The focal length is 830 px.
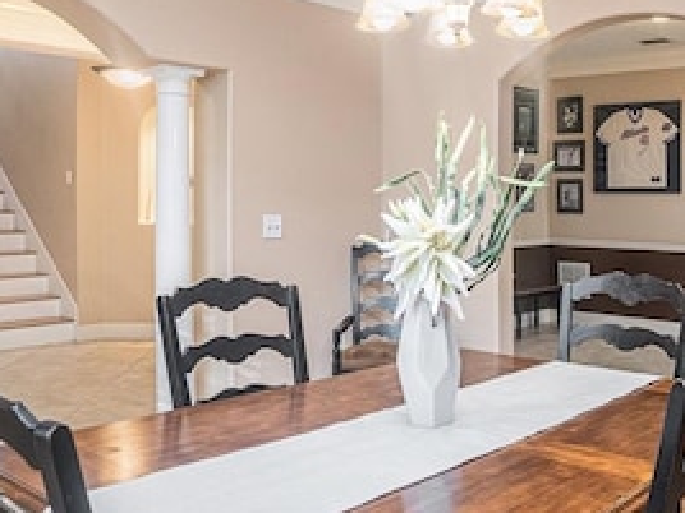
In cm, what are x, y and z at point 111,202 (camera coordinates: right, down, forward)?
(-210, -52, 801)

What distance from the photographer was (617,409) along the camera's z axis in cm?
212

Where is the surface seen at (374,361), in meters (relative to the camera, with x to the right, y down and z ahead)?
(0.16, 0.46, 3.77)

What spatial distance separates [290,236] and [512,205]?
251 centimetres

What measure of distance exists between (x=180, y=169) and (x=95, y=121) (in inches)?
166

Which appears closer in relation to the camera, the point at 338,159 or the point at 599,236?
the point at 338,159

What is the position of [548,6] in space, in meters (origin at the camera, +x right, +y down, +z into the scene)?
(1.05, -1.28, 4.07)

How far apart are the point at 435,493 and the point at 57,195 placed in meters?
7.34

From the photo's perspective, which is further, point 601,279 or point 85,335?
point 85,335

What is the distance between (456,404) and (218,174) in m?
2.32

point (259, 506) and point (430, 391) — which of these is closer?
point (259, 506)

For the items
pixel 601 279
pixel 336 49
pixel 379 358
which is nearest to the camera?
pixel 601 279

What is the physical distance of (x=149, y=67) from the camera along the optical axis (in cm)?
397

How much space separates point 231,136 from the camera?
4.12 meters

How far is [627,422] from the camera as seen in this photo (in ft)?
6.58

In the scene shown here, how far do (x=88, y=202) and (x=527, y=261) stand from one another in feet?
13.6

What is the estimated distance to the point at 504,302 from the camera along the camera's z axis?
448 cm

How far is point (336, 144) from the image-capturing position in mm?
4550

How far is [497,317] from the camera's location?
4430 millimetres

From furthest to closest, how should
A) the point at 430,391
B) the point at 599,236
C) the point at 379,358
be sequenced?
the point at 599,236 → the point at 379,358 → the point at 430,391

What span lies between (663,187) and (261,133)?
4.58 metres

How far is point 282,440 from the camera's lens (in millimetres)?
1952

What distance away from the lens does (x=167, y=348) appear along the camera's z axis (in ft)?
8.61
